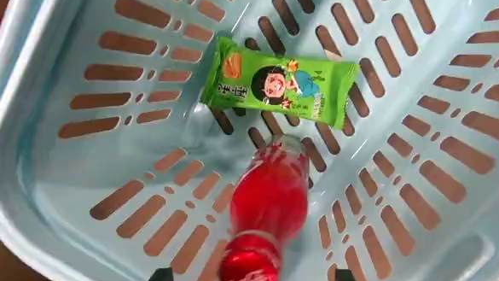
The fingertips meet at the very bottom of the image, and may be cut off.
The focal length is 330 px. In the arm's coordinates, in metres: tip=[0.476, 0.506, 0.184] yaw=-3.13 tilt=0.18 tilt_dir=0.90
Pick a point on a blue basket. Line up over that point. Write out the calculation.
Blue basket: pixel (51, 32)
Going straight down, the gripper lands at: (256, 277)
Offset right in the image ≈ -0.084 m
Offset up in the image ≈ 0.111 m
Image right, in the arm's axes = (cos(yaw), sin(yaw)) = (cos(-3.13), sin(-3.13)) = (-1.000, -0.012)
Image up, in the arm's axes = (-sin(yaw), cos(yaw)) = (0.012, -1.000)
Move = offset right × image right + offset up × image up = -0.084 × (-1.000, -0.012) + 0.111 × (0.012, -1.000) = (0.085, -0.110) m
New position = tip + move = (0.476, 0.506) + (0.085, -0.110) = (0.561, 0.396) m
Distance to move = √(0.085² + (-0.110)²) = 0.139 m
Lined up before moving (within 0.02 m)? 0.139 ≥ 0.02, so no
